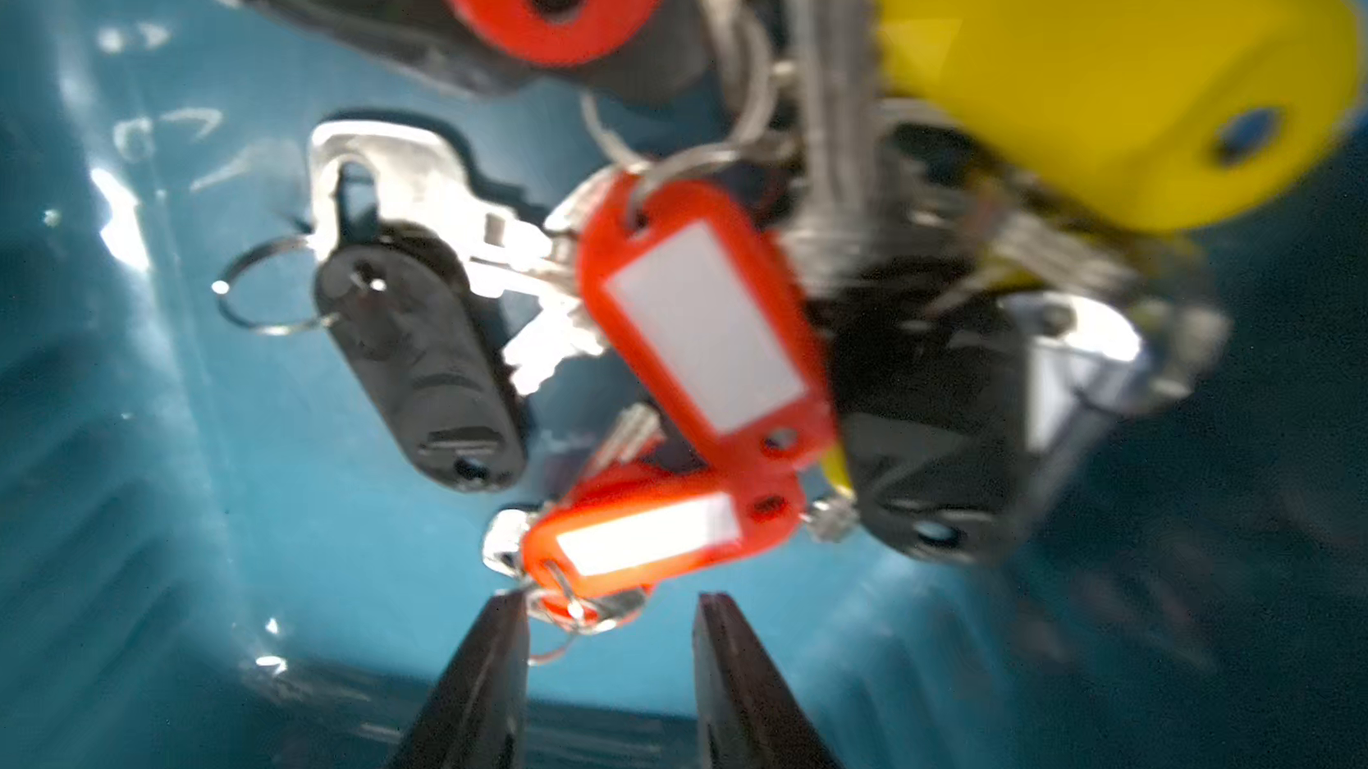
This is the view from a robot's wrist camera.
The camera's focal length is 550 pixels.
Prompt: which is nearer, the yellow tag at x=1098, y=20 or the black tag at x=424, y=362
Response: The yellow tag, it seems.

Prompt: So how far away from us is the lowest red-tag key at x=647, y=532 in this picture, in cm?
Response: Maybe 9.0 cm.

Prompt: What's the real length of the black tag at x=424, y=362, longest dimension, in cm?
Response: Maybe 4.4 cm.

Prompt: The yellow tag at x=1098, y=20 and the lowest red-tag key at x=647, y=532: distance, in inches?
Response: I get 3.2 in.

